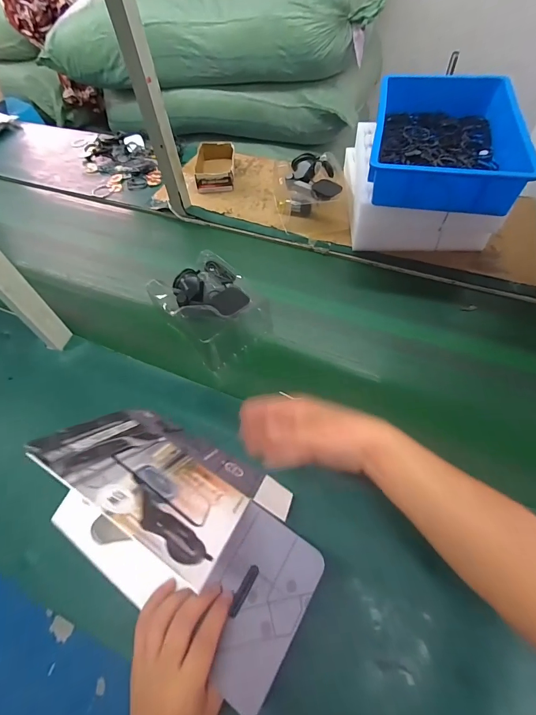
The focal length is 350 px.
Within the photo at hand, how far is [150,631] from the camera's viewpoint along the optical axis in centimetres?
37.2

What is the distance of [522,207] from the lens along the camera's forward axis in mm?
858

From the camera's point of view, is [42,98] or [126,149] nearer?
[126,149]

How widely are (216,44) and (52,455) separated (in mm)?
1737

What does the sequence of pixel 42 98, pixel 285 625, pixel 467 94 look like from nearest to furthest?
pixel 285 625 < pixel 467 94 < pixel 42 98

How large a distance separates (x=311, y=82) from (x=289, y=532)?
5.615 ft

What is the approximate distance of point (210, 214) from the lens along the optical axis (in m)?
0.87

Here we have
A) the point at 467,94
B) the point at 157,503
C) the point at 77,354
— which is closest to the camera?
the point at 157,503

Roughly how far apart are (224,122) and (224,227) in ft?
3.94

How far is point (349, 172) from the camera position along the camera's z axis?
836 millimetres

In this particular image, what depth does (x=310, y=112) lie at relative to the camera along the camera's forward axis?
1427 mm

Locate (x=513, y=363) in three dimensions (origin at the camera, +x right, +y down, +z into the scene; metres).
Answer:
(0.509, 0.005, 0.725)

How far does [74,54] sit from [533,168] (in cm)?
209.9

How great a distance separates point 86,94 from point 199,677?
8.529 ft

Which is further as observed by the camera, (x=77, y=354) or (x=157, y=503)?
(x=77, y=354)

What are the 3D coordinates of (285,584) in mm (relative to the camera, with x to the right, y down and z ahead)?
(18, 230, 393)

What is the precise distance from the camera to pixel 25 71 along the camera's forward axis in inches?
69.16

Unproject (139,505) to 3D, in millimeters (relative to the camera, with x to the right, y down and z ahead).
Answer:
(-114, 128, 328)

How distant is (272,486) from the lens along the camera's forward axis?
48.8cm

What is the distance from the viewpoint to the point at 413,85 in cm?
76.5

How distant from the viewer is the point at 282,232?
0.81 m

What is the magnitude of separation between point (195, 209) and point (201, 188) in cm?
9.2

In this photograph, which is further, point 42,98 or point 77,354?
point 42,98
